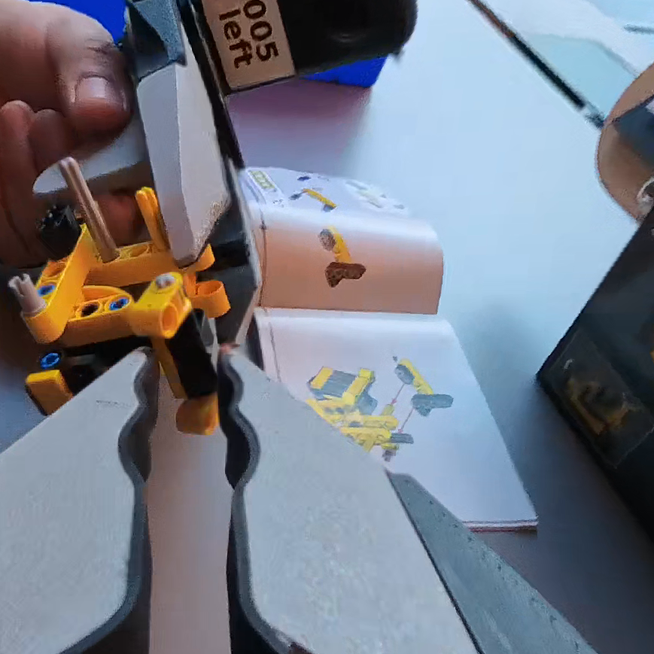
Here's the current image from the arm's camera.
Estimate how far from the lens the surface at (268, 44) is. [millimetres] 271 millimetres
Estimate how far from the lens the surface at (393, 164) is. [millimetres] 444 millimetres
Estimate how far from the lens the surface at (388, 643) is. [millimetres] 68 millimetres
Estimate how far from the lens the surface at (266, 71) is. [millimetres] 279 millimetres
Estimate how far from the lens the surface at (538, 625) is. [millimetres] 75 millimetres
